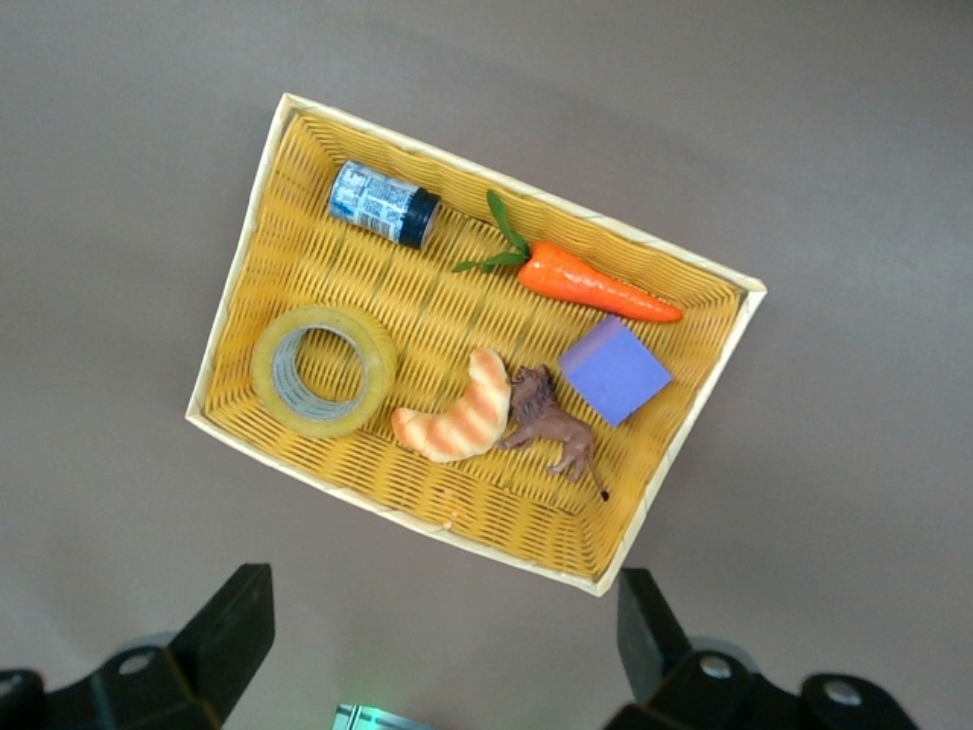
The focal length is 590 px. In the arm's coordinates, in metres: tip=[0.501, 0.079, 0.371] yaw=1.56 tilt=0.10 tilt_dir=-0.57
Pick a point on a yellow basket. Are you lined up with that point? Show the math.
Yellow basket: at (494, 505)
Going straight down, the gripper lands at: (495, 355)
Offset right in the image ≈ -0.002 m
Offset up in the image ≈ -0.135 m
Image right, in the arm's axes = (cos(yaw), sin(yaw)) = (cos(1.56), sin(1.56)) = (0.011, 1.000)
Image up, in the arm's axes = (-sin(yaw), cos(yaw)) = (-1.000, 0.011)
Move = offset right · image right + offset up · image up = -0.002 · (0.011, 1.000) + (-0.135) · (-1.000, 0.011) = (0.135, -0.003) m
Target = tip + move = (0.501, 0.079) + (0.135, -0.003) = (0.636, 0.076) m
Length of the move = √(0.135² + (-0.003)²) = 0.135 m
Lined up (within 0.02 m)? 0.135 ≥ 0.02, so no
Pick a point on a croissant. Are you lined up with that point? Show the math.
Croissant: at (464, 432)
Going straight down, the gripper lands at: (495, 355)
Offset right in the image ≈ -0.026 m
Offset up in the image ≈ -0.064 m
Image right, in the arm's axes = (cos(yaw), sin(yaw)) = (cos(1.56), sin(1.56)) = (0.011, 1.000)
Image up, in the arm's axes = (-sin(yaw), cos(yaw)) = (-1.000, 0.011)
Move = offset right · image right + offset up · image up = -0.026 · (0.011, 1.000) + (-0.064) · (-1.000, 0.011) = (0.064, -0.027) m
Target = tip + move = (0.501, 0.079) + (0.064, -0.027) = (0.565, 0.052) m
Length of the move = √(0.064² + (-0.027)²) = 0.069 m
Lined up (within 0.02 m)? 0.069 ≥ 0.02, so no
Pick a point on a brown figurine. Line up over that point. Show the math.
Brown figurine: at (538, 417)
Going straight down, the gripper lands at: (495, 355)
Offset right in the image ≈ 0.038 m
Offset up in the image ≈ -0.053 m
Image right, in the arm's axes = (cos(yaw), sin(yaw)) = (cos(1.56), sin(1.56)) = (0.011, 1.000)
Image up, in the arm's axes = (-sin(yaw), cos(yaw)) = (-1.000, 0.011)
Move = offset right · image right + offset up · image up = 0.038 · (0.011, 1.000) + (-0.053) · (-1.000, 0.011) = (0.053, 0.037) m
Target = tip + move = (0.501, 0.079) + (0.053, 0.037) = (0.554, 0.116) m
Length of the move = √(0.053² + 0.037²) = 0.065 m
Already lined up (within 0.02 m)? 0.065 ≥ 0.02, so no
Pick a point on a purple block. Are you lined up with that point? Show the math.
Purple block: at (610, 365)
Going straight down, the gripper lands at: (495, 355)
Offset right in the image ≈ 0.092 m
Offset up in the image ≈ -0.002 m
Image right, in the arm's axes = (cos(yaw), sin(yaw)) = (cos(1.56), sin(1.56)) = (0.011, 1.000)
Image up, in the arm's axes = (-sin(yaw), cos(yaw)) = (-1.000, 0.011)
Move = offset right · image right + offset up · image up = 0.092 · (0.011, 1.000) + (-0.002) · (-1.000, 0.011) = (0.003, 0.092) m
Target = tip + move = (0.501, 0.079) + (0.003, 0.092) = (0.504, 0.171) m
Length of the move = √(0.003² + 0.092²) = 0.092 m
Lined up (within 0.02 m)? 0.092 ≥ 0.02, so no
